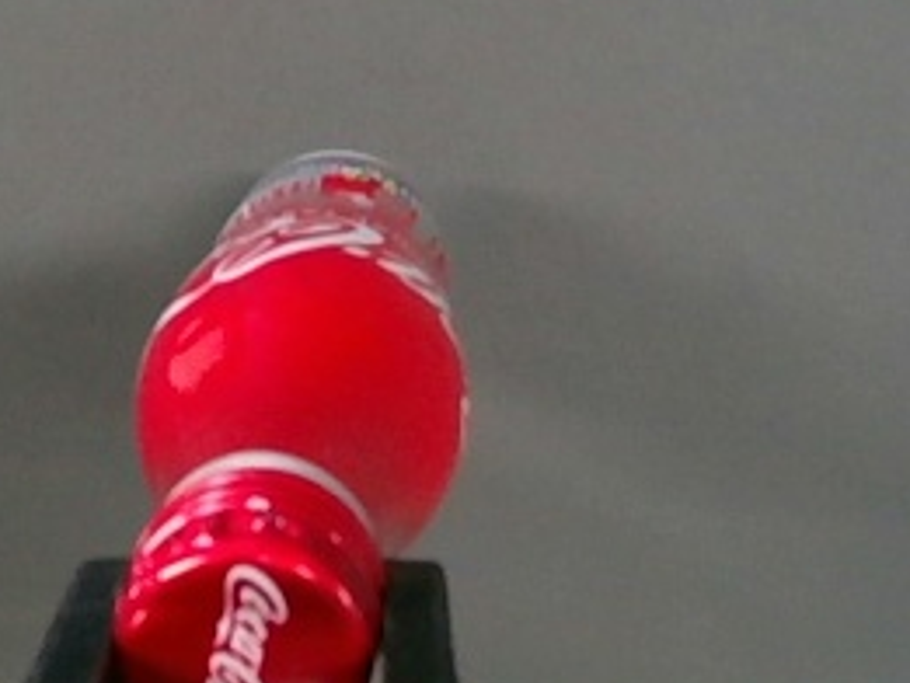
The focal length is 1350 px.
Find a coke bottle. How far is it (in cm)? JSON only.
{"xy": [298, 367], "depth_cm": 19.2}
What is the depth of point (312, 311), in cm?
20.1
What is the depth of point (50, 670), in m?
0.126
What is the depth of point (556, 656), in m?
0.386
